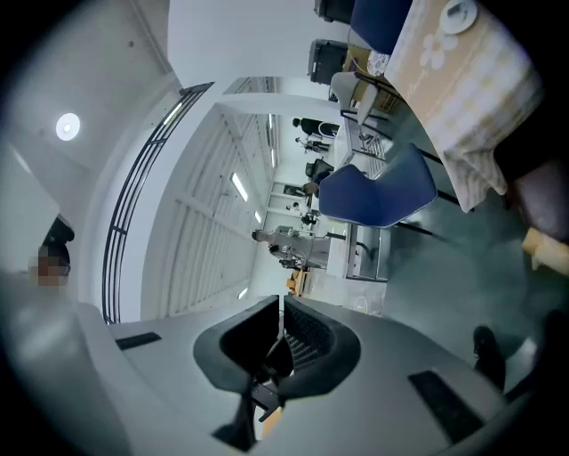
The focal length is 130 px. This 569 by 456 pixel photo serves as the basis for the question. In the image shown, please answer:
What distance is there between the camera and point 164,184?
115.2 cm

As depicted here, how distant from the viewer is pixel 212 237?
2795 millimetres

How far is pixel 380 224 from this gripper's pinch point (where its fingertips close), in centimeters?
83.1

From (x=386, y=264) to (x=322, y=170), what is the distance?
1830 millimetres

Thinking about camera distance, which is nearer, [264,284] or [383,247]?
[383,247]

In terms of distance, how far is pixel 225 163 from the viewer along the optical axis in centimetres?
268.2

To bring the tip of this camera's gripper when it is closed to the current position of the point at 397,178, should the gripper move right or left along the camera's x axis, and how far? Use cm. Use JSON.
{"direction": "right", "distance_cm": 66.3}

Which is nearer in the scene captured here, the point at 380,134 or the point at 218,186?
the point at 380,134

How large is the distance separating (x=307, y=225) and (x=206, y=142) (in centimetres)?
434.2

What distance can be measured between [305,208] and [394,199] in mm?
4627

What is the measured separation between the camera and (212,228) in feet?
8.818

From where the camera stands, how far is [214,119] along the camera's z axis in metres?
1.567

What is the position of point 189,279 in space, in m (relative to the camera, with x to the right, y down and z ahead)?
(-1.675, 0.898, 2.138)

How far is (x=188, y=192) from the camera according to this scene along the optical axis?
1784 millimetres

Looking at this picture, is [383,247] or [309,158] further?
[309,158]

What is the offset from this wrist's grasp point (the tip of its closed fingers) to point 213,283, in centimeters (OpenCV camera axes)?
(-170.7, 131.3, 302.8)

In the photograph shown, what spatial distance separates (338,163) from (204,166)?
7.015 feet

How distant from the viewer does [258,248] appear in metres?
4.961

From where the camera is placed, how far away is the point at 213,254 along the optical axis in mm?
2949

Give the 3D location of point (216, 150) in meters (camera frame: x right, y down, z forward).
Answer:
(-1.231, -1.541, 2.231)

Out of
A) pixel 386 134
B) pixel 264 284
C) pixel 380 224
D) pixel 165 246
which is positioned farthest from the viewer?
pixel 264 284

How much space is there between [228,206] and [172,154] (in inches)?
79.15

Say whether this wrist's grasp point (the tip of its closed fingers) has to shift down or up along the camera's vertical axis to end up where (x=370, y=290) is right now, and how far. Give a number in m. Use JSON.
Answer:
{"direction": "down", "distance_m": 0.706}

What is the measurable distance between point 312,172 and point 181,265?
2863 mm

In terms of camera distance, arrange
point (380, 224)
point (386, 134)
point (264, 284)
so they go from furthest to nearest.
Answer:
point (264, 284), point (386, 134), point (380, 224)

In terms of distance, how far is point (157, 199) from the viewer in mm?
1121

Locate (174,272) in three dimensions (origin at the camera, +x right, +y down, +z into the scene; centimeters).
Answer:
(-165.1, 64.7, 173.7)
